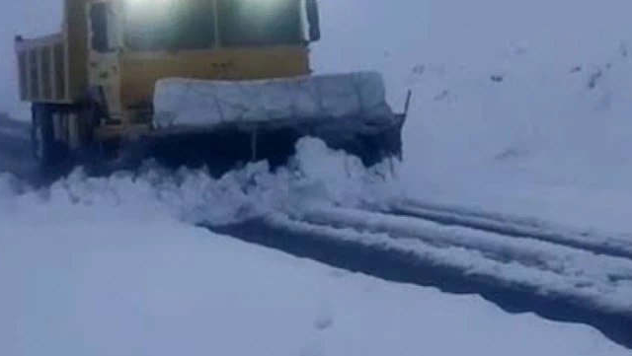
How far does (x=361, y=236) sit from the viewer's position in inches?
474

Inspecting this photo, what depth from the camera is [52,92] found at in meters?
17.9

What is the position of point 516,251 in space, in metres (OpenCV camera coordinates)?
(1.51, 0.56, 10.81)

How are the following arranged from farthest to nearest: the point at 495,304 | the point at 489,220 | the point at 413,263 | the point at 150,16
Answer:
1. the point at 150,16
2. the point at 489,220
3. the point at 413,263
4. the point at 495,304

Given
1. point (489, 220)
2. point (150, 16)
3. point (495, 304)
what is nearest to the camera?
point (495, 304)

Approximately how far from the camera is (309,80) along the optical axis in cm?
1478

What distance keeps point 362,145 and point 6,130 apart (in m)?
15.0

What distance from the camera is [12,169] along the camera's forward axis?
66.1 ft

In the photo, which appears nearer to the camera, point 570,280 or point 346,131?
point 570,280

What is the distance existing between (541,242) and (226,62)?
5.51 meters

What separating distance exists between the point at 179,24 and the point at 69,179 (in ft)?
6.86

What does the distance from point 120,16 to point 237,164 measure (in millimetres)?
2145

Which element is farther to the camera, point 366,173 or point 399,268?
point 366,173

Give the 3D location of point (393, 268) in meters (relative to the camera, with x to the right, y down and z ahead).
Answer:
(0.56, 0.65, 10.40)

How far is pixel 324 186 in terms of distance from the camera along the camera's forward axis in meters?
14.3

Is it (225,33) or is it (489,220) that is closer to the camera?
(489,220)

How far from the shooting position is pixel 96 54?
1594cm

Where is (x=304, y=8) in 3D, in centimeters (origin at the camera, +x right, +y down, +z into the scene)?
(-13, -190, 1622)

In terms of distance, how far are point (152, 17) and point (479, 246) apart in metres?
5.71

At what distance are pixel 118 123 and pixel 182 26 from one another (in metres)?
1.41

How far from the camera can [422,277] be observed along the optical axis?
996 centimetres

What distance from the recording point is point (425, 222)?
12.7 meters

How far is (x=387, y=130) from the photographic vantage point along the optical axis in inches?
587
